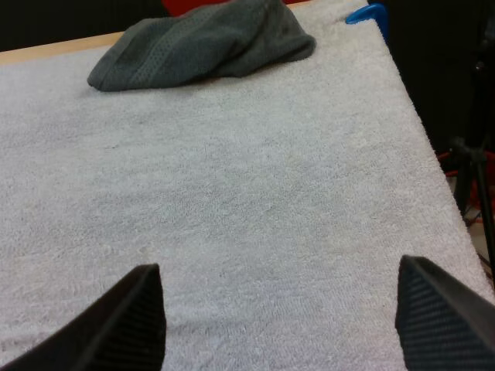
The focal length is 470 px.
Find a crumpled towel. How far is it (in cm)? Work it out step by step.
Location: (203, 40)
Opposite edges: (93, 67), (300, 26)
Apparent size = sqrt((300 - 93)^2 + (67 - 26)^2) = 211 px
Actual size ≈ 26.4 cm
Depth = focal length * actual size / apparent size = 470 * 26.4 / 211 = 58.8 cm
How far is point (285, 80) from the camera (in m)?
0.557
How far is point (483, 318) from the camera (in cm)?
8.5
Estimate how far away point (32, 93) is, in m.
0.620
